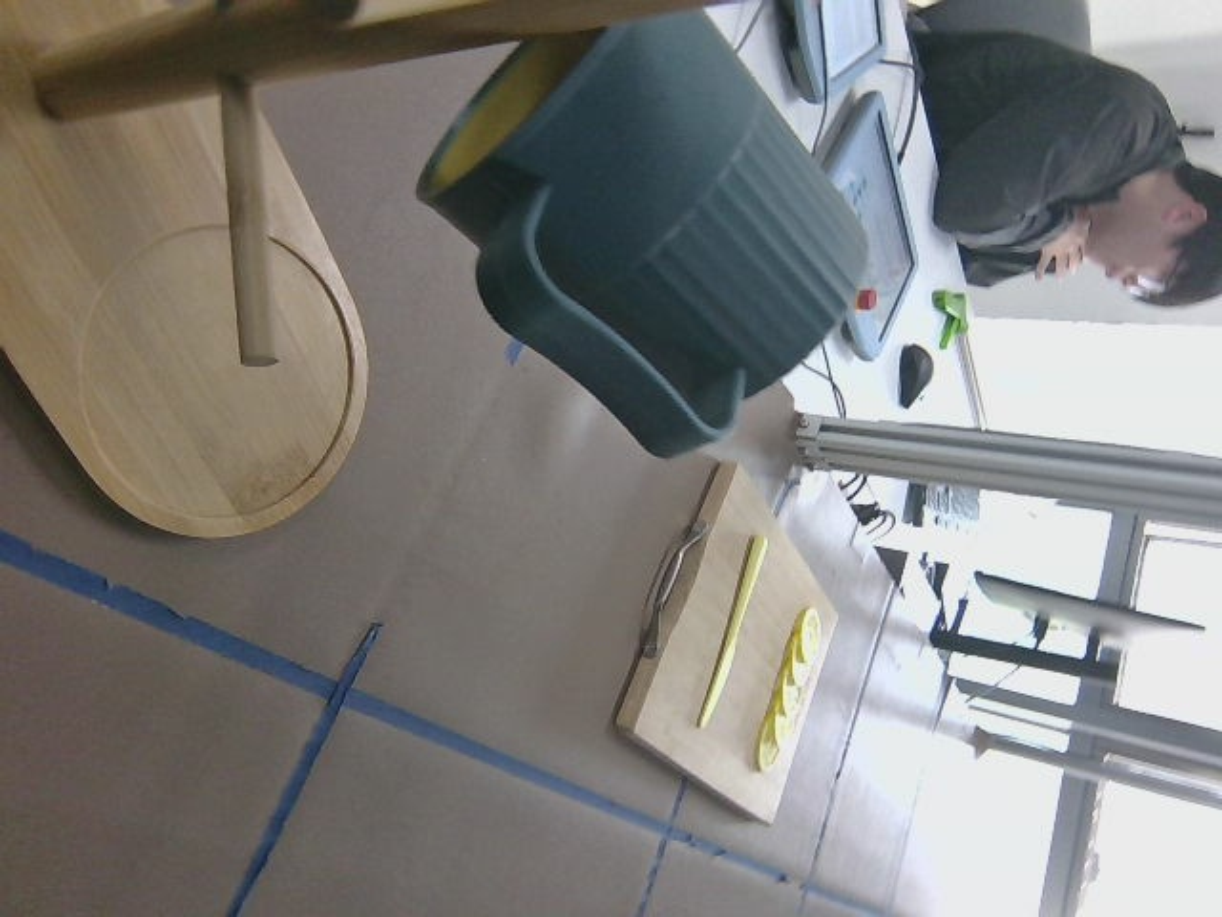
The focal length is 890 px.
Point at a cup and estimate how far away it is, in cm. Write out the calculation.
Pixel: (673, 249)
Endpoints: (514, 52), (765, 387)
Span in pixels = √((765 - 514)² + (387 - 52)²) = 419 px
Real span ≈ 10.9 cm
Depth = focal length × real span / span in pixels = 890 × 10.9 / 419 = 23.2 cm
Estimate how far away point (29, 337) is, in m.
0.309
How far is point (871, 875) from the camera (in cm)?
126.3
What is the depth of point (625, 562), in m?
0.648
